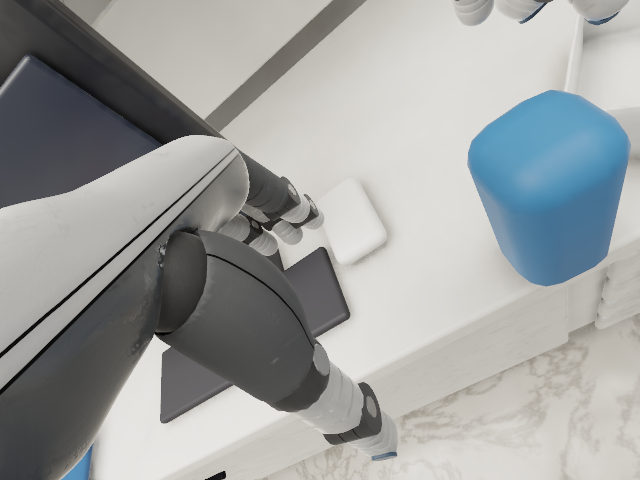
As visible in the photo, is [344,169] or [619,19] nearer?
[619,19]

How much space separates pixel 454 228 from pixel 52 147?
1.499 ft

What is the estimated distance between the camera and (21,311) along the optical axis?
0.064 m

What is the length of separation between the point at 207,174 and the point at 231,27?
82.3 cm

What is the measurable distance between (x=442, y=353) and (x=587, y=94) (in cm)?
50.2

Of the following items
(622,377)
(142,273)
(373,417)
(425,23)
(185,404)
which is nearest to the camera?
(142,273)

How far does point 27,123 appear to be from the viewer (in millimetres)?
270

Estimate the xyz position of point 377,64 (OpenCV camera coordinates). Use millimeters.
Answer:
(121, -369, 709)

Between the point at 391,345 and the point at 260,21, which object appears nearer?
the point at 391,345

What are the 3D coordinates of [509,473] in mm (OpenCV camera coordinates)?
(570, 702, 1015)

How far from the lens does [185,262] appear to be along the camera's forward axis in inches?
3.82

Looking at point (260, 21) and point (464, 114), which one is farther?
point (260, 21)

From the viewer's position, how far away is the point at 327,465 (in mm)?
1317

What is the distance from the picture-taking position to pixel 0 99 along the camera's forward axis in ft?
0.829

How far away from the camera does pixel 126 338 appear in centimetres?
8.0

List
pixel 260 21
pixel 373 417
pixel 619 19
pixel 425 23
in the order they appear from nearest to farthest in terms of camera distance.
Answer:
pixel 373 417
pixel 619 19
pixel 425 23
pixel 260 21

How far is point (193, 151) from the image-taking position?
0.132 m

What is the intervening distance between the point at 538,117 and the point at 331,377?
22.3 centimetres

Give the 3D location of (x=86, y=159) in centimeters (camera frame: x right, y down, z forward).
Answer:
(-21.1, -7.3, 30.5)

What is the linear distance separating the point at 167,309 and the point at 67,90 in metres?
0.262

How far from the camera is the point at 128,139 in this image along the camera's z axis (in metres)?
0.302

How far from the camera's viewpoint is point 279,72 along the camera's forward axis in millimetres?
1111

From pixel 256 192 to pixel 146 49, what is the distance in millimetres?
795
